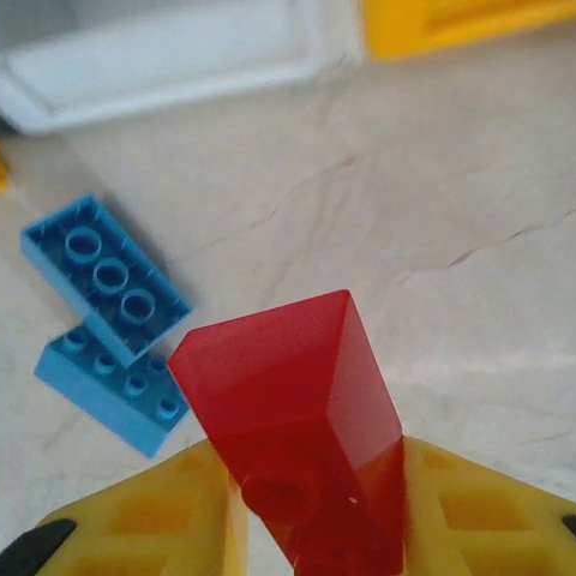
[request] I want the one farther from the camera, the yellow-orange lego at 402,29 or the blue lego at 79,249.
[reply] The blue lego
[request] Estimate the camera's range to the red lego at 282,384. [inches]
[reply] 2.7 inches
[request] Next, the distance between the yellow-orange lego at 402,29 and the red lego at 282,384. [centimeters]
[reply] 10.3 centimeters
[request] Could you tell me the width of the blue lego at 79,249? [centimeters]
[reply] 3.6 centimeters
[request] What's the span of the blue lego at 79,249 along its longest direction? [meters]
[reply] 0.063 meters
